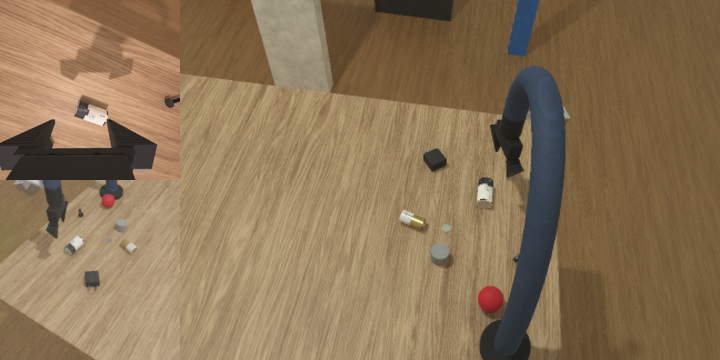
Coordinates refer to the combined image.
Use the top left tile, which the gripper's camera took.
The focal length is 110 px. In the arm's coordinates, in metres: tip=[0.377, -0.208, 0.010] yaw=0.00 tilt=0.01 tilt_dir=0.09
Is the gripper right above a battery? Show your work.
Battery: at (91, 113)
Where the gripper would land: (83, 95)
Offset right in the picture: about 0.015 m
Offset up in the picture: about -0.024 m
Picture right, in the arm's axes = (cos(yaw), sin(yaw)) = (cos(0.00), sin(0.00)) = (1.000, 0.000)
Picture up, in the arm's axes = (-sin(yaw), cos(yaw)) = (0.000, 1.000)
Move = offset right * picture right + offset up * picture up = 0.015 * (1.000, 0.000) + (-0.024) * (0.000, 1.000) = (0.015, -0.024) m
Goal = tip + move = (0.377, -0.208) + (0.015, -0.024) = (0.392, -0.232) m
Length of the move = sqrt(0.015^2 + (-0.024)^2) = 0.028 m
Lined up (within 0.02 m)? 0.028 >= 0.02, so no
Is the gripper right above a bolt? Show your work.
Bolt: at (171, 102)
Where the gripper would land: (83, 95)
Offset right in the picture: about 0.173 m
Offset up in the picture: about -0.010 m
Picture right, in the arm's axes = (cos(yaw), sin(yaw)) = (cos(0.00), sin(0.00)) = (1.000, 0.000)
Picture up, in the arm's axes = (-sin(yaw), cos(yaw)) = (0.000, 1.000)
Move = offset right * picture right + offset up * picture up = 0.173 * (1.000, 0.000) + (-0.010) * (0.000, 1.000) = (0.173, -0.010) m
Goal = tip + move = (0.377, -0.208) + (0.173, -0.010) = (0.550, -0.218) m
Length of the move = sqrt(0.173^2 + (-0.010)^2) = 0.173 m
Lined up (within 0.02 m)? 0.173 >= 0.02, so no
